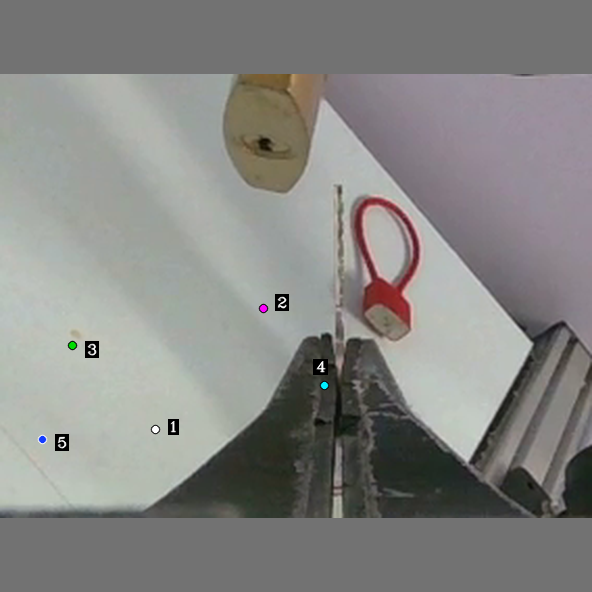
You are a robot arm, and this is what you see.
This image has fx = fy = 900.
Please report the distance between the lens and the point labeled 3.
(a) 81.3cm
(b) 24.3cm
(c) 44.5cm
(c)
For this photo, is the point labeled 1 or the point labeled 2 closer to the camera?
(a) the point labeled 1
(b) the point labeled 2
(a)
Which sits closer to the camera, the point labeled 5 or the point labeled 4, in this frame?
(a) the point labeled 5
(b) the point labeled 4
(b)
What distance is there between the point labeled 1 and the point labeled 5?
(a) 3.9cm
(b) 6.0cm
(b)
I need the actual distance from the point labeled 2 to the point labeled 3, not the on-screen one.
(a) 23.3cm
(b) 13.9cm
(b)
